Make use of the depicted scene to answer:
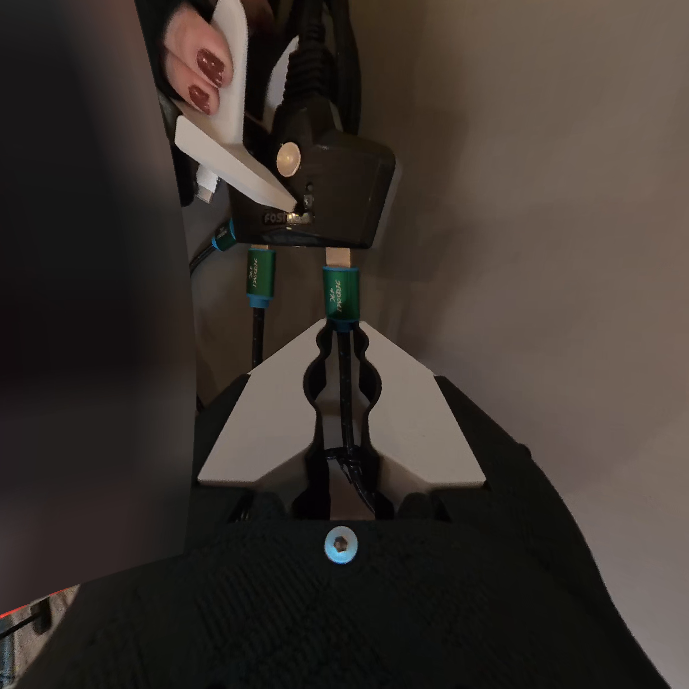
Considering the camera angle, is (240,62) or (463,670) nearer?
(463,670)

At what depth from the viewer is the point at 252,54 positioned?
0.152 m

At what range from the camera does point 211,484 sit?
0.211ft

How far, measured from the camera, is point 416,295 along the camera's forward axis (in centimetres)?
16.9

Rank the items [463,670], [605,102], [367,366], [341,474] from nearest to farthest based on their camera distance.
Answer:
[463,670] → [367,366] → [605,102] → [341,474]

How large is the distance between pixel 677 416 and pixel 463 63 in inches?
7.52

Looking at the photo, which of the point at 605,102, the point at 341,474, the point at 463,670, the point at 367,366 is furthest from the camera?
the point at 341,474

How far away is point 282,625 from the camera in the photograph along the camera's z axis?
0.136ft

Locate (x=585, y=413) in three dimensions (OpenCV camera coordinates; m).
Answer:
(0.109, 0.031, 0.131)

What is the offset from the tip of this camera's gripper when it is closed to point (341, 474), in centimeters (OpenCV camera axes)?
(-0.2, 10.4, 4.9)

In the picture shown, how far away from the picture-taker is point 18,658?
2615 mm

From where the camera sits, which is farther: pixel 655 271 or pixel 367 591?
pixel 655 271

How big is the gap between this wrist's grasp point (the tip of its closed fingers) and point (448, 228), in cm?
7.6

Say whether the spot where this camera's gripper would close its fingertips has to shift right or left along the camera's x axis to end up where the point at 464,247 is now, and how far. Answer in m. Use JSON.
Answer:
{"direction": "right", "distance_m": 0.064}

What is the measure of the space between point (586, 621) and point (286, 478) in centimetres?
5.6

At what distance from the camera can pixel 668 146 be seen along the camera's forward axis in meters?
0.113

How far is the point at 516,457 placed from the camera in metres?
0.069

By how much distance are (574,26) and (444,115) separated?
57mm

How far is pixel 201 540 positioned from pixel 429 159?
0.626ft

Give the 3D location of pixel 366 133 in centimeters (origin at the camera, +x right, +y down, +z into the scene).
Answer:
(1.4, -13.2, 18.0)

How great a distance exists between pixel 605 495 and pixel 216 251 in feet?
1.006

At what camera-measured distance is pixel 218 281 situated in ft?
0.857

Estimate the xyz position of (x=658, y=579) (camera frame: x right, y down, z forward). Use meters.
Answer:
(0.131, 0.098, 0.120)

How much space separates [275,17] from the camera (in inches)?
5.61

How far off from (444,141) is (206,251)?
0.209 meters

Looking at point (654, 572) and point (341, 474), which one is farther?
point (341, 474)

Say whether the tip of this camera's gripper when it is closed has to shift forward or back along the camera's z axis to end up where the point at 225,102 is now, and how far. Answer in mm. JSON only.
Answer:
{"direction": "back", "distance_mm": 29}
